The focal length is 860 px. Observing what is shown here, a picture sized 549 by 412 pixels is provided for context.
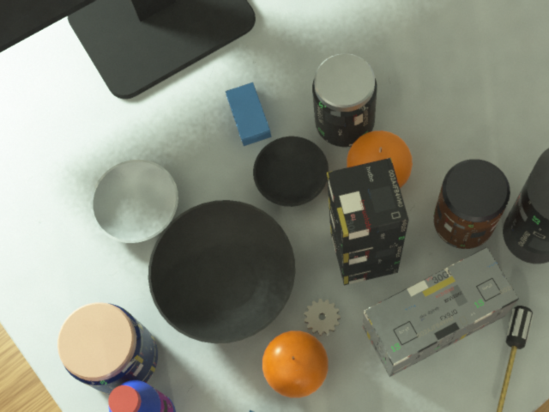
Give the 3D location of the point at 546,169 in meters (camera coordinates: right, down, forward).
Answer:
(0.267, -0.036, 0.838)

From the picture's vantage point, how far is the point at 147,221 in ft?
3.509

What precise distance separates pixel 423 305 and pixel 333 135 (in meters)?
0.251

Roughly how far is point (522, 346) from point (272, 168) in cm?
36.7

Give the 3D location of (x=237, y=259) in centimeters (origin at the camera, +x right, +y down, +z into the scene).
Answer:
(-4.5, 6.5, 104.4)

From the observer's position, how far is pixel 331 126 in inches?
40.61

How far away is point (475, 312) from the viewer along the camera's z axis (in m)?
0.913

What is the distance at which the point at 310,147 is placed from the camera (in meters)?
1.069

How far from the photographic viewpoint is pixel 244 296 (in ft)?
3.371

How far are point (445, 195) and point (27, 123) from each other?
1.819 feet

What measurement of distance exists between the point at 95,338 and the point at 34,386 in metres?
0.859

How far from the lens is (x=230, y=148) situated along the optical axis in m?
1.098

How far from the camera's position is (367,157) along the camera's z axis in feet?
3.291

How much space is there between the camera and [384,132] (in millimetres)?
1022

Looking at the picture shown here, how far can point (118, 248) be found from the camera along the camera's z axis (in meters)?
1.065

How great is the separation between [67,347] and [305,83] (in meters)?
0.453

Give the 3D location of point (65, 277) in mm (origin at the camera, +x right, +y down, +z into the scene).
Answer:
(-255, 88, 1058)

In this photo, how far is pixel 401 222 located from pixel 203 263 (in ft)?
0.973
